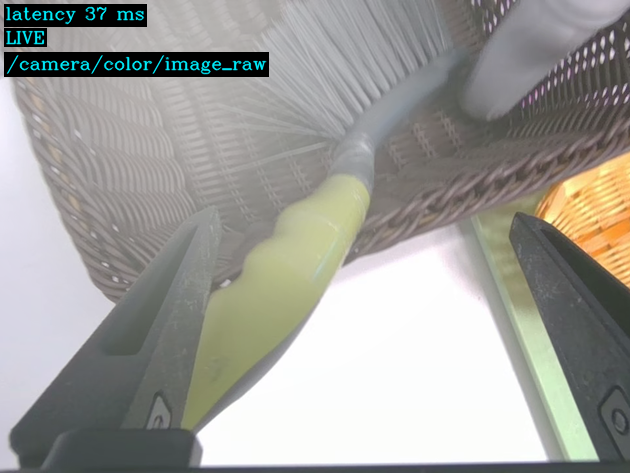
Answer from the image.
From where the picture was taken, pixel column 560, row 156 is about 7.6 inches away.
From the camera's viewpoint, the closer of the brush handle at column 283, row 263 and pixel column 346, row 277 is the brush handle at column 283, row 263.
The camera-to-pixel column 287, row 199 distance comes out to 11.0 inches.
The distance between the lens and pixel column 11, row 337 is 11.0 inches.
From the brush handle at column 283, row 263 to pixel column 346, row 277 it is 6.0 inches.
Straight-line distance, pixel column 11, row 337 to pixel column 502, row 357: 12.6 inches.
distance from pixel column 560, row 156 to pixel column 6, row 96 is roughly 13.8 inches
